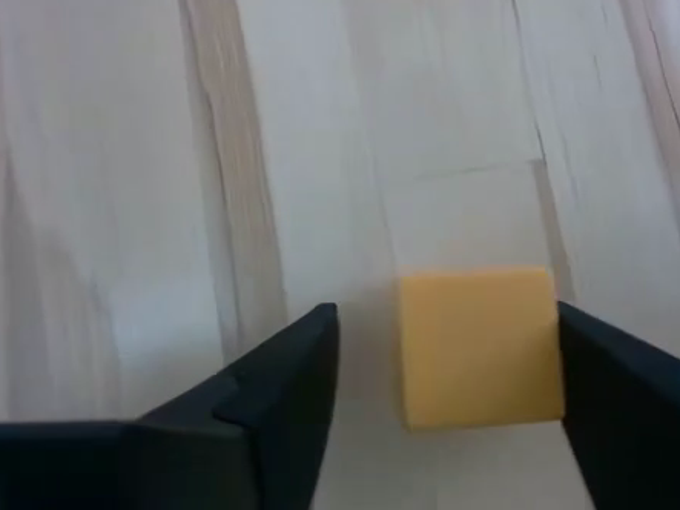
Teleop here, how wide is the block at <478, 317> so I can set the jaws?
Approximately 2.9 cm
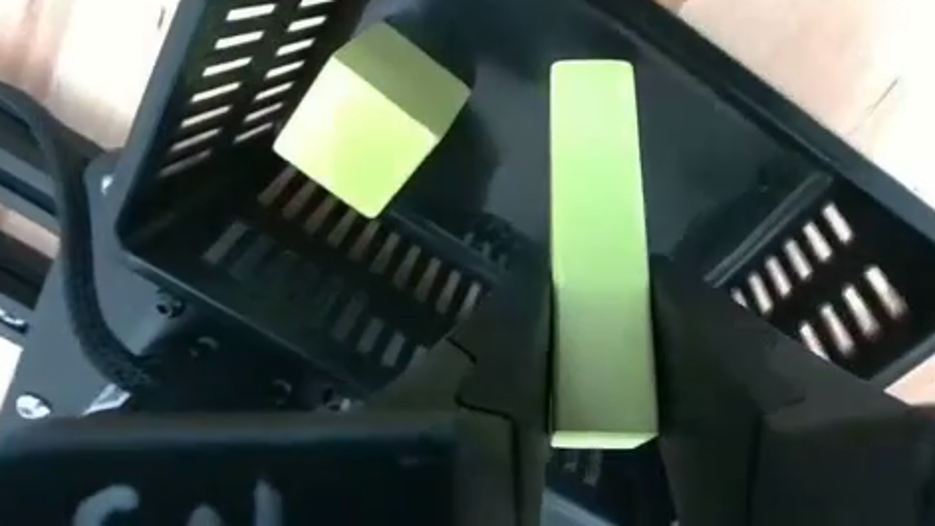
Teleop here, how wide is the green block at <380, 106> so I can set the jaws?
Approximately 2.9 cm
